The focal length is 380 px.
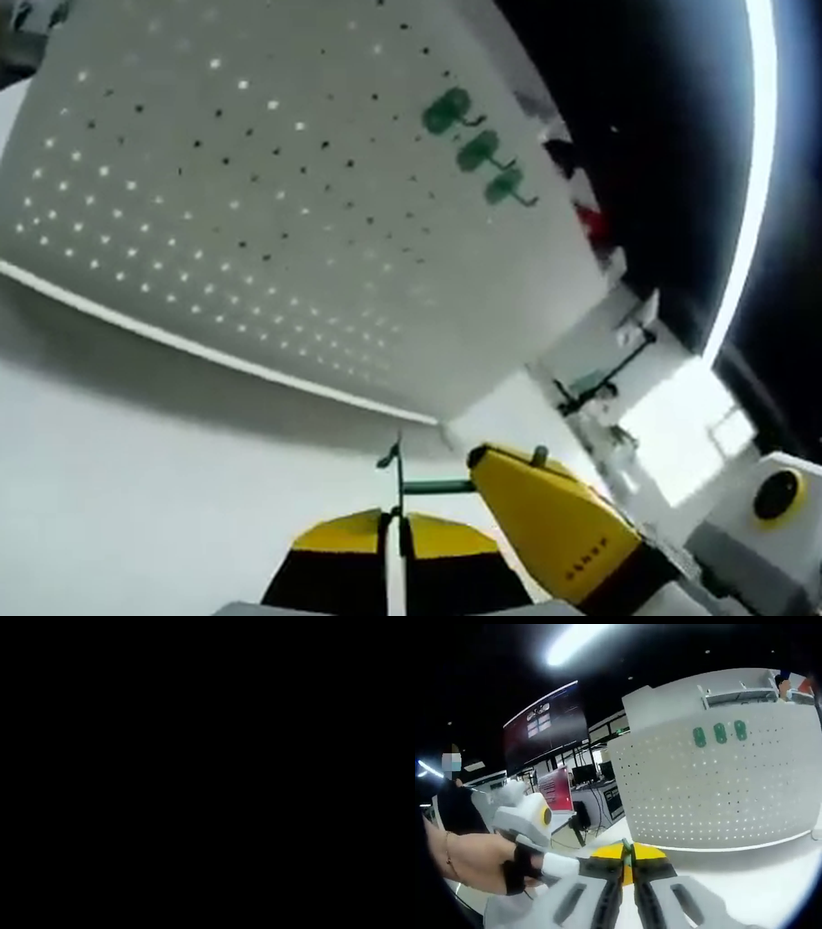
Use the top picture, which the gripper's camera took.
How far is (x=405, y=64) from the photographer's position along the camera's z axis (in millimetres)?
238

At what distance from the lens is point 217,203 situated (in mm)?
253

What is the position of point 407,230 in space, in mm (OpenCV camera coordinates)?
(-3, -71, 345)

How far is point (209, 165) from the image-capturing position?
0.758 feet

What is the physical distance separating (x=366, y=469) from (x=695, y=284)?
15.477ft

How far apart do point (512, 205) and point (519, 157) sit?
53 mm

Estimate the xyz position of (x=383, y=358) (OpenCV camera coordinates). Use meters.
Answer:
(-0.033, 0.061, 0.461)

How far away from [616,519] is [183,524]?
0.26 meters

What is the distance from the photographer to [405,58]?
23.5cm

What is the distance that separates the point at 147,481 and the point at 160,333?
0.15 metres

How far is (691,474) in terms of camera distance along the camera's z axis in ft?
12.32

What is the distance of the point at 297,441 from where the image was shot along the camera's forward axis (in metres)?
0.36

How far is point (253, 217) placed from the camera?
0.901ft

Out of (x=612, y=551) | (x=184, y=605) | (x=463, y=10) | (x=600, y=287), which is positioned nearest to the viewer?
(x=612, y=551)

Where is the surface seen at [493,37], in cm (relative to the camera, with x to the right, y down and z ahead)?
(70.6, -220.8, 250.9)

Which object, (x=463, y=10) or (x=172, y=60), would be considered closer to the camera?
(x=172, y=60)

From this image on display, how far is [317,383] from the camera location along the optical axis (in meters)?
0.44

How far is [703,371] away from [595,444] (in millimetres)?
2668

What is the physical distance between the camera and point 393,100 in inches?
10.06

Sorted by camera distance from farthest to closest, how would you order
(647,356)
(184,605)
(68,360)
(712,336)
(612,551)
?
(647,356)
(712,336)
(68,360)
(184,605)
(612,551)

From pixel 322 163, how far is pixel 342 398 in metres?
0.31

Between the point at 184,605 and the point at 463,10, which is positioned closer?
the point at 184,605

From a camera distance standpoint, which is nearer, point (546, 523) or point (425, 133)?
point (546, 523)
